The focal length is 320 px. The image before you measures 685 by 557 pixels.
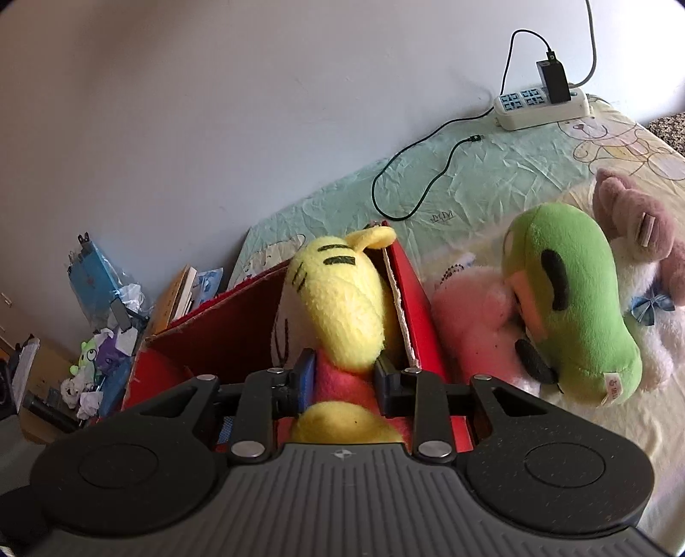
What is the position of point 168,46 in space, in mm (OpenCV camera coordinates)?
(-330, -427, 403)

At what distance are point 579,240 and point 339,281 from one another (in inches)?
5.31

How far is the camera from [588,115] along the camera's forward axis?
0.353 m

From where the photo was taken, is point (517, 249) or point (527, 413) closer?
point (527, 413)

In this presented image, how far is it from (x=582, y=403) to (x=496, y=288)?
9.1cm

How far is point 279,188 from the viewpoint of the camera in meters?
0.633

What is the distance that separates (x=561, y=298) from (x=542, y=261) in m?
0.024

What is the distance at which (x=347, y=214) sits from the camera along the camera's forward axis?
0.514 metres

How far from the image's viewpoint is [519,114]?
1.336 feet

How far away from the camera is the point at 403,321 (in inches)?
5.49

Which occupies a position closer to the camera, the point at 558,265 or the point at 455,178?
the point at 558,265

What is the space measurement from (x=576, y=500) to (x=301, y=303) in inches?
4.74

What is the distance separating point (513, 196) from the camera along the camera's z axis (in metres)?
0.347

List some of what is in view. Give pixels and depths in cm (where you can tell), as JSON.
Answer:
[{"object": "green plush", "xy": [569, 300], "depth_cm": 13.8}, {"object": "bedsheet", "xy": [493, 180], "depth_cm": 38.5}, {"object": "red box", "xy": [411, 308]}, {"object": "yellow plush tiger", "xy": [338, 308], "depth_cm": 12.1}]

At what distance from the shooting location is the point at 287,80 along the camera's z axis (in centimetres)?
48.2

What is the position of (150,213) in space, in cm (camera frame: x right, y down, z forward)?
(-47.4, -15.4, 65.3)

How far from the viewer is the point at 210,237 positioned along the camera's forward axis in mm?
710

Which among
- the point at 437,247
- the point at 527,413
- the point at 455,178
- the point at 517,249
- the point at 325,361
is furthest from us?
the point at 455,178
